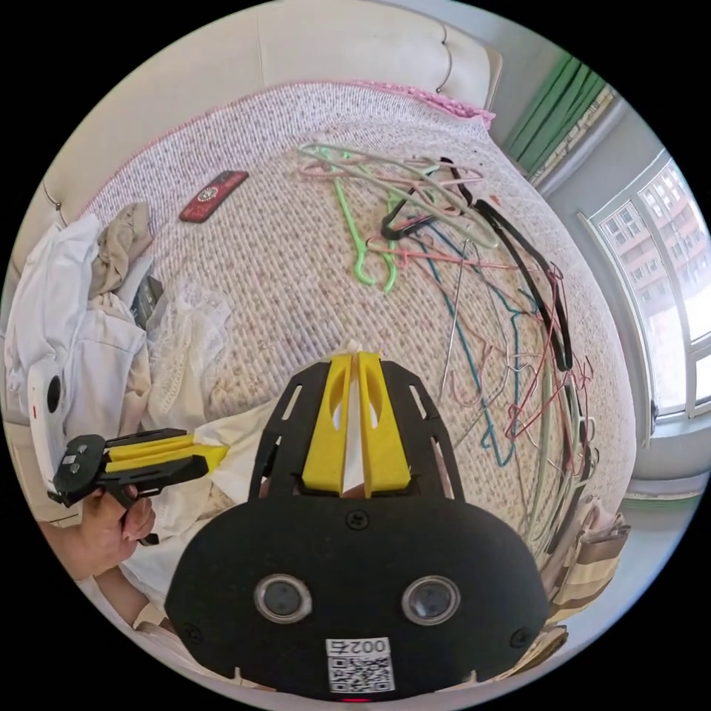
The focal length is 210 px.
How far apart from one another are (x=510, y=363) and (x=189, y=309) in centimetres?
49.1

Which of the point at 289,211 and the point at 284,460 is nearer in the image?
the point at 284,460

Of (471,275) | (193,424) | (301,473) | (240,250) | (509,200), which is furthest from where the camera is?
(509,200)

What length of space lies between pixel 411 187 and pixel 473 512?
46.0 centimetres

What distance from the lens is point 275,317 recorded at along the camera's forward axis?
254 mm

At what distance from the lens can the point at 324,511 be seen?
0.046 metres

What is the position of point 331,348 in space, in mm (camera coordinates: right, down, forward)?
(-34, -14, 257)

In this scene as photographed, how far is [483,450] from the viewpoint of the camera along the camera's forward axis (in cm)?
26.2

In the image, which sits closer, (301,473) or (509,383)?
(301,473)

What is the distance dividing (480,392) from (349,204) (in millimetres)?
376

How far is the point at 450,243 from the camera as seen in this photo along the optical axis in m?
0.317

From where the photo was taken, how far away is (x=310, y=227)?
284 millimetres

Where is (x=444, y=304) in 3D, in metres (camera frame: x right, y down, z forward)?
(0.129, -0.084, 0.292)

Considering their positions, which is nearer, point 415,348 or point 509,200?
point 415,348

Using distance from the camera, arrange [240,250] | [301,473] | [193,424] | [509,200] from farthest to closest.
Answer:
[509,200]
[240,250]
[193,424]
[301,473]

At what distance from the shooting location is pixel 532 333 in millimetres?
311

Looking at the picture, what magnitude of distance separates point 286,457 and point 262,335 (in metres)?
0.218

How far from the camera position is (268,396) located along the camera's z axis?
9.27 inches

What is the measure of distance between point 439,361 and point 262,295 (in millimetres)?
260

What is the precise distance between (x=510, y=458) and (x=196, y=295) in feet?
1.776

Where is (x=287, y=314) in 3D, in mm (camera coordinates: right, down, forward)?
(-93, -59, 257)

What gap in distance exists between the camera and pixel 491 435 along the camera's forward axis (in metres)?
0.268

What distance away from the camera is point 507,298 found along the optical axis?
31.6cm
